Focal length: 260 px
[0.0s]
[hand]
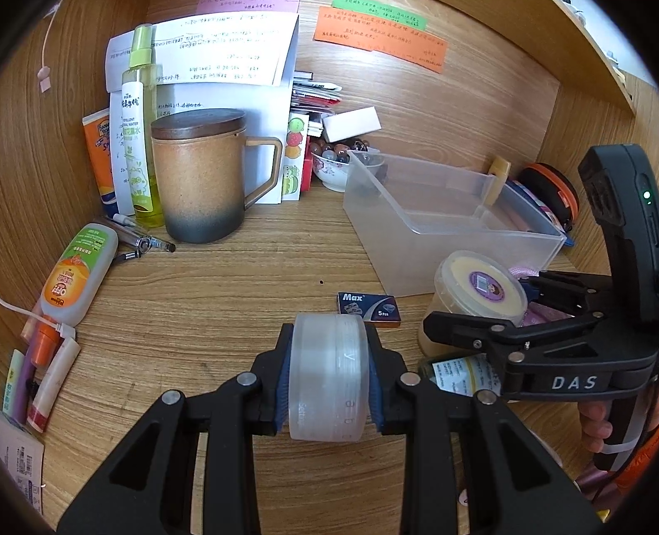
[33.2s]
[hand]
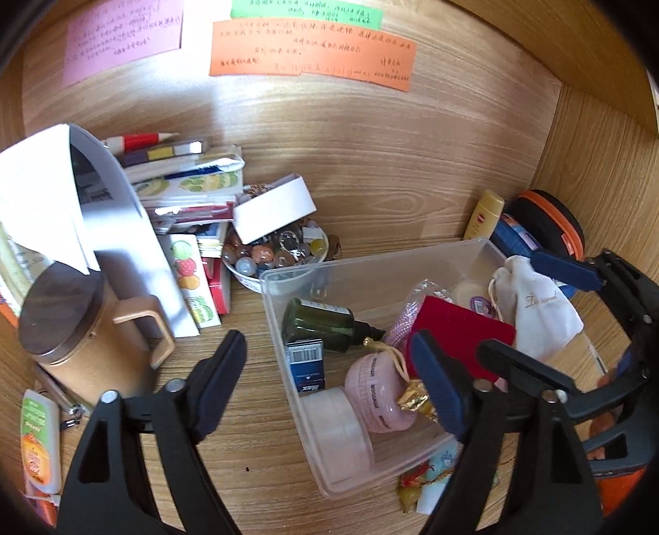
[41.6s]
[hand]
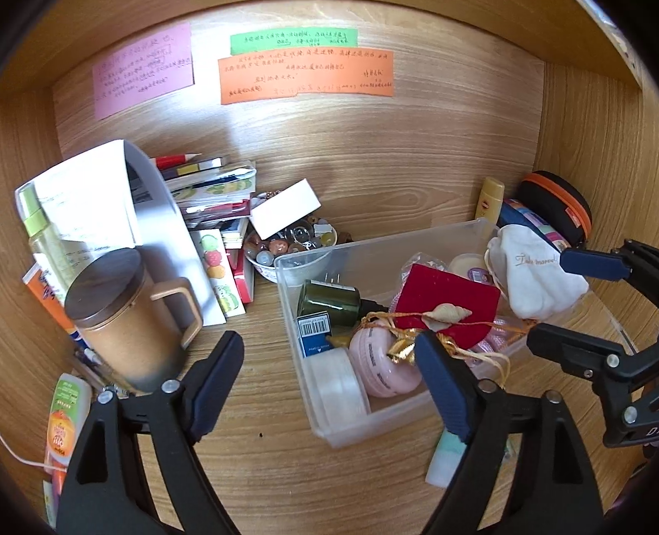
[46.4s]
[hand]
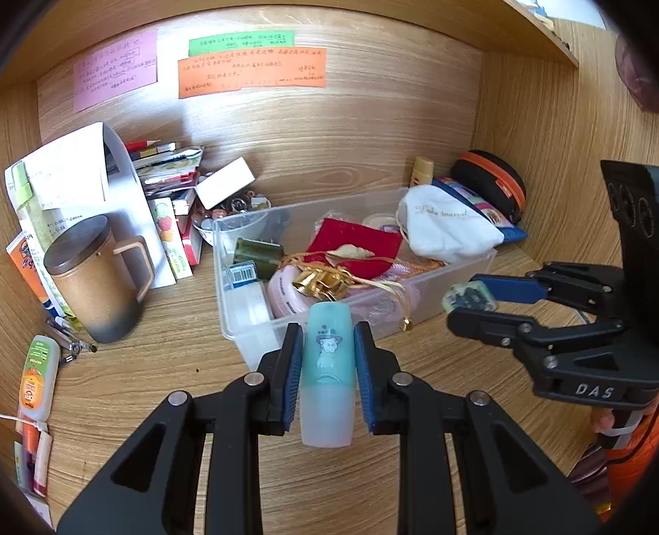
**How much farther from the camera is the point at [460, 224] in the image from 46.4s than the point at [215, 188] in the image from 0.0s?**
3.0 centimeters

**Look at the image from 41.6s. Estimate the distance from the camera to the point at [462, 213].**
about 38.9 centimeters

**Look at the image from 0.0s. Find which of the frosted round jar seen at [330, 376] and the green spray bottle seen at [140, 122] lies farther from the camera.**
the green spray bottle

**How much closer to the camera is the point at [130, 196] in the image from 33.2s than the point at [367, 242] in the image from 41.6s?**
13.8 centimeters

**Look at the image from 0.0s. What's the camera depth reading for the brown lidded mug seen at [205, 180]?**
about 17.9 centimeters

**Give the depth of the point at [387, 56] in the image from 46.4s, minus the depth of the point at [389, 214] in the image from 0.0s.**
10.2 centimeters

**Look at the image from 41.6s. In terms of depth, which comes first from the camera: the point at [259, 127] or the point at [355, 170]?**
the point at [259, 127]

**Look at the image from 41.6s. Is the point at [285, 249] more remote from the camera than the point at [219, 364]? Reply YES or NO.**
YES

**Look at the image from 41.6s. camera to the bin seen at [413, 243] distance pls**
about 25.8 centimeters

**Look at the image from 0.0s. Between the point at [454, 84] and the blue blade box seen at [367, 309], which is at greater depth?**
the point at [454, 84]

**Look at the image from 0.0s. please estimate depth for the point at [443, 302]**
about 13.7 centimeters

